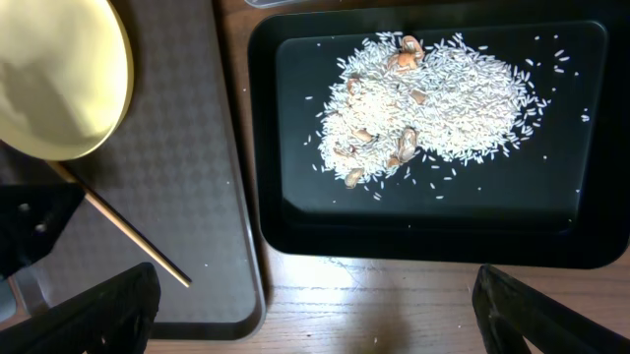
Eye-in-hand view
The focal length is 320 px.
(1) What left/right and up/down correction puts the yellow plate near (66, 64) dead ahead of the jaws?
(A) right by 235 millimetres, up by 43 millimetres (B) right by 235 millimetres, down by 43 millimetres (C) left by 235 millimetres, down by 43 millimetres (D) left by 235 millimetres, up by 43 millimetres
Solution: D
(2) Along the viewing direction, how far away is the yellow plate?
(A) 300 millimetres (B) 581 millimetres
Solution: A
